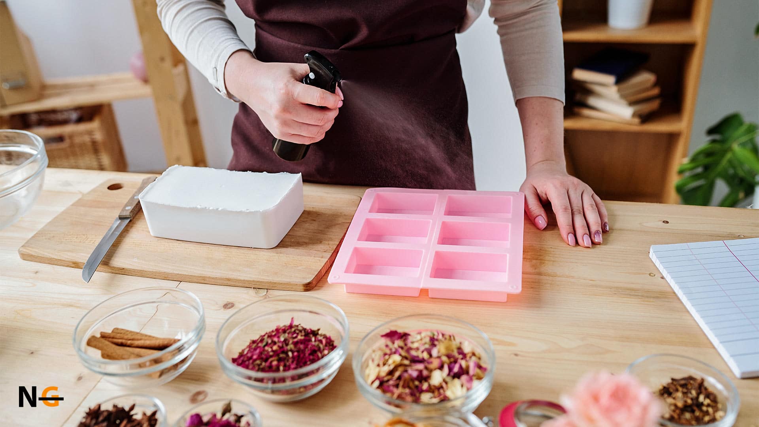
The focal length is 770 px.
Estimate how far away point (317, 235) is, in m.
0.852
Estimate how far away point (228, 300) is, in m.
0.764
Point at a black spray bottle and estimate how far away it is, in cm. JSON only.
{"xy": [320, 80], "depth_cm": 80.7}
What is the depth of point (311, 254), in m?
0.814
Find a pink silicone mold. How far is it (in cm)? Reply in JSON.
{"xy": [434, 244], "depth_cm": 78.9}
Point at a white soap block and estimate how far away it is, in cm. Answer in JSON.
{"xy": [223, 205], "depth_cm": 81.7}
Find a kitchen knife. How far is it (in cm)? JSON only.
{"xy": [114, 231], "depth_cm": 86.1}
